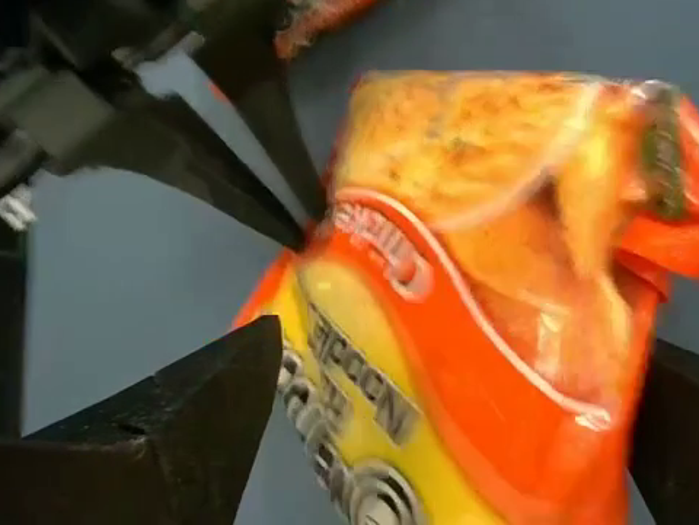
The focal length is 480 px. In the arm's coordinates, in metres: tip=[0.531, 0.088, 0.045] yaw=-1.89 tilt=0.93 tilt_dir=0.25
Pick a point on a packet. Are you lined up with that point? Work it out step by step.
Packet: pixel (503, 292)
Going straight down, the gripper lands at: (444, 341)
Gap right in the picture: about 0.023 m
Gap up in the picture: about 0.003 m
Picture right, in the arm's axes = (cos(yaw), sin(yaw)) = (cos(-1.89), sin(-1.89)) = (-0.314, -0.949)
Picture up, in the arm's axes = (-sin(yaw), cos(yaw)) = (0.949, -0.314)
Move = gap right * picture right + gap up * picture up = 0.023 * (-0.314, -0.949) + 0.003 * (0.949, -0.314) = (-0.004, -0.023) m
Target = tip + move = (0.531, 0.088) + (-0.004, -0.023) = (0.527, 0.065) m
Length of the move = sqrt((-0.004)^2 + (-0.023)^2) = 0.023 m
Lined up (within 0.02 m)? 0.023 >= 0.02, so no
